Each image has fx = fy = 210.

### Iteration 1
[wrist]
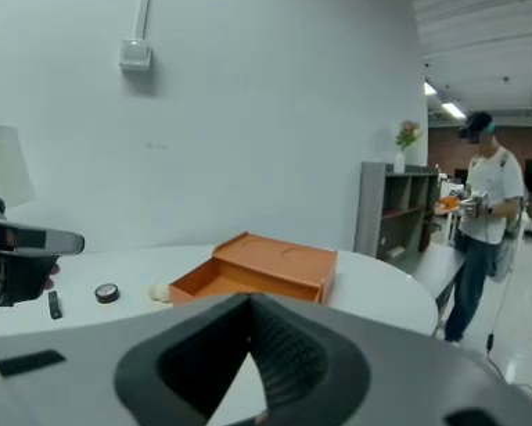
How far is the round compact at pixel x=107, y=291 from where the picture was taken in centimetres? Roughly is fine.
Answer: About 35 cm.
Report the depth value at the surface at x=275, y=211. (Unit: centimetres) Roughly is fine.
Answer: About 81 cm.
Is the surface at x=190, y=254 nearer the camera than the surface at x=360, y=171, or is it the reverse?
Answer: The surface at x=190, y=254.

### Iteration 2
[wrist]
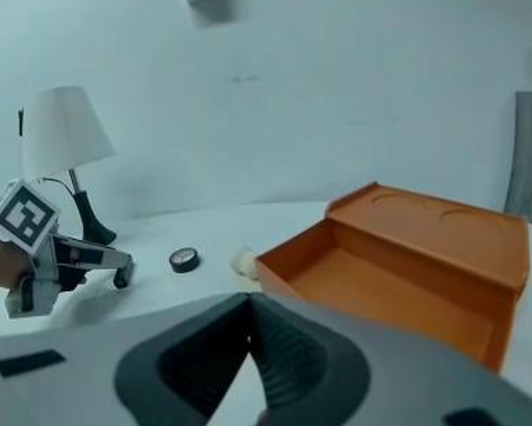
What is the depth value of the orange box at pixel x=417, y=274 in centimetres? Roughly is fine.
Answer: About 21 cm.
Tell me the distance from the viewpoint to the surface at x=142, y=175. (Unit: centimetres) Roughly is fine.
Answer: About 53 cm.
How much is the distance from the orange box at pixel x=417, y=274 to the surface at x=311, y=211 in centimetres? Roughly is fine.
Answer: About 28 cm.
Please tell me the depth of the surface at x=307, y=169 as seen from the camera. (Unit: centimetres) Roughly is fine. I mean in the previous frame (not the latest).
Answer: About 84 cm.
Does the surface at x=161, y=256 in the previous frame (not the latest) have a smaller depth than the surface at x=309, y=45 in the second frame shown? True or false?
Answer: False.
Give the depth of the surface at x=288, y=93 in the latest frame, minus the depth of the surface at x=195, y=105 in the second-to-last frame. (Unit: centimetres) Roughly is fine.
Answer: -13 cm.
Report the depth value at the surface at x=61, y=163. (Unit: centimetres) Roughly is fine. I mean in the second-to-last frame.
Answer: About 43 cm.
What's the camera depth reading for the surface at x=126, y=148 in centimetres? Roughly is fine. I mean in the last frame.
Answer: About 49 cm.
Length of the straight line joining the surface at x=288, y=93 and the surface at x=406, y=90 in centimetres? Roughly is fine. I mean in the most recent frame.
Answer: About 31 cm.
